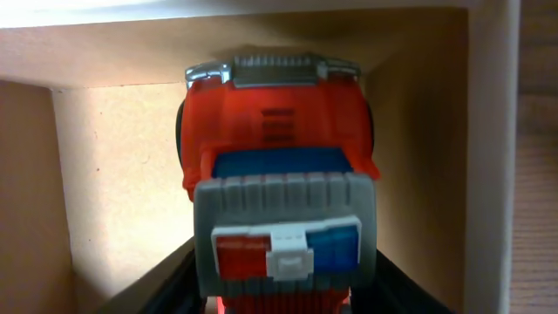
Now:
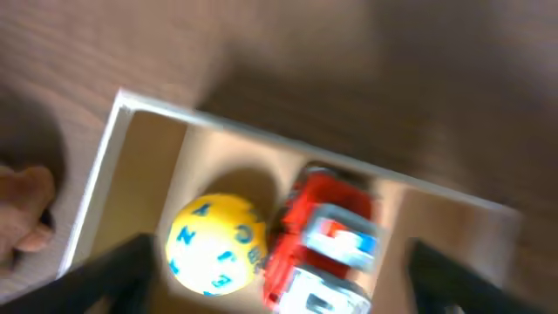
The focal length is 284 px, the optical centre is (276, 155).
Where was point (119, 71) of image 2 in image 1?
out of view
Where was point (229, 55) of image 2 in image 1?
out of view
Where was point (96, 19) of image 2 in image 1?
out of view
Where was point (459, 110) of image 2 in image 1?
out of view
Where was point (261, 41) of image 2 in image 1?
out of view
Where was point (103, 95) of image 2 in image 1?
out of view
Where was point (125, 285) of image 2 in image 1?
on the gripper
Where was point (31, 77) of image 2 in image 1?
out of view
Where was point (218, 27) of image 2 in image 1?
out of view
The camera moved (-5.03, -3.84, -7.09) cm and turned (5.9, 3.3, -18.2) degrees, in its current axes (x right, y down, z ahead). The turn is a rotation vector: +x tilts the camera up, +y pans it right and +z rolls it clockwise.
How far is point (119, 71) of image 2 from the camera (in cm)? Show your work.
Match in image 1: out of view, so can't triangulate
Depth ≈ 23.5 cm
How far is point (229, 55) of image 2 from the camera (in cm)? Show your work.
Match in image 1: out of view, so can't triangulate
Depth ≈ 23.5 cm
